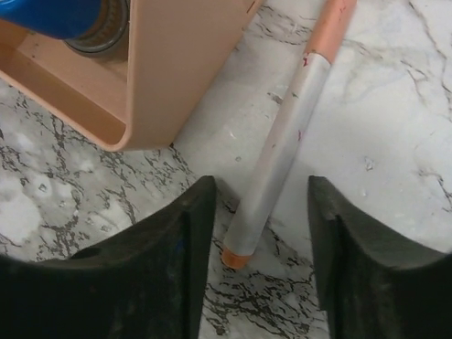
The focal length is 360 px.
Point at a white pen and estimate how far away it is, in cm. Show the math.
Position in the image: (277, 155)
Edges: (275, 121), (303, 133)
Apparent size = sqrt((303 - 275)^2 + (133 - 121)^2) = 30 px
Actual size ≈ 1.3 cm
Distance from the camera = focal length * actual size / apparent size = 360 * 1.3 / 30 = 15.6 cm
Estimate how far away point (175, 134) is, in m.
0.154
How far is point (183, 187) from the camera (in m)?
0.157
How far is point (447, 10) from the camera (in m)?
0.153
